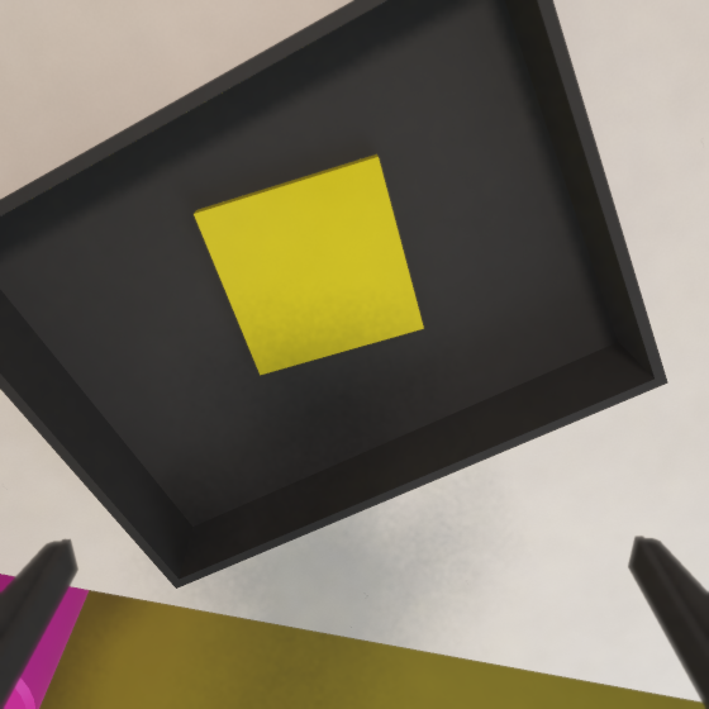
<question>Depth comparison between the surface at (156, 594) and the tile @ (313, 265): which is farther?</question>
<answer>Of the surface at (156, 594) and the tile @ (313, 265), the more remote from the camera is the surface at (156, 594).</answer>
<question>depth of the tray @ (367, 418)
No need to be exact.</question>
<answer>The range from the camera to the tray @ (367, 418) is 26 cm.</answer>
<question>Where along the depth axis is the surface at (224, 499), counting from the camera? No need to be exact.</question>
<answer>From the lens, the surface at (224, 499) is about 28 cm away.</answer>
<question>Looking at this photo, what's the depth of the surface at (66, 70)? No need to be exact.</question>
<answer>The estimated depth of the surface at (66, 70) from the camera is 20 cm.</answer>
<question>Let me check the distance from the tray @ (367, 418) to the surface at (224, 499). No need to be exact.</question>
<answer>A string stretched from the tray @ (367, 418) to the surface at (224, 499) would measure 8 cm.</answer>
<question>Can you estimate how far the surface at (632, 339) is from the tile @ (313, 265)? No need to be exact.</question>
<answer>Between the tile @ (313, 265) and the surface at (632, 339), the distance is 12 cm.</answer>
